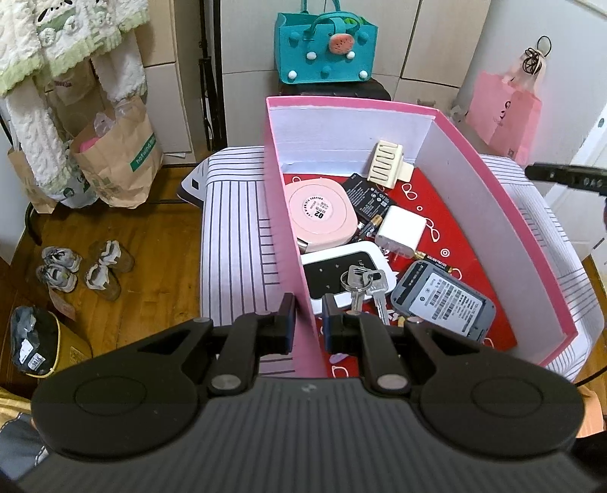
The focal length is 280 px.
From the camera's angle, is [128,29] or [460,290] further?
[128,29]

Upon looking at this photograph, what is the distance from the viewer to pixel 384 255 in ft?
0.905

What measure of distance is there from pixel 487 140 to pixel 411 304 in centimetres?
99.0

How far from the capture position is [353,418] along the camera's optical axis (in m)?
0.048

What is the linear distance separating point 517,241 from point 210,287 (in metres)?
0.288

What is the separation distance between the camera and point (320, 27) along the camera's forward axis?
0.635m

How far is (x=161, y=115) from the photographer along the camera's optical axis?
40.24 inches

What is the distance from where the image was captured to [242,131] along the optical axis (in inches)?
42.06

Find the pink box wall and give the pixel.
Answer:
(292, 243)

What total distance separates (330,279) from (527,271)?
182 mm

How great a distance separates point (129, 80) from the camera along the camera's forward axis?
772mm

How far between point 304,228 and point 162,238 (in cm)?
98.1

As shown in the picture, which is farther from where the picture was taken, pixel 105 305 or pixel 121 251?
pixel 121 251

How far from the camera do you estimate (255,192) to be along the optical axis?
1.050 feet

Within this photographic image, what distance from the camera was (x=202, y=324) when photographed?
0.083 metres

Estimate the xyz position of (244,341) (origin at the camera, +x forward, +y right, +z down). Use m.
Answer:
(0.074, -0.018, 0.030)

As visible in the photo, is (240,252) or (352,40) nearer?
(240,252)

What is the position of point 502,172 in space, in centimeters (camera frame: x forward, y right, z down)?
(43.9, 37.4, -11.9)
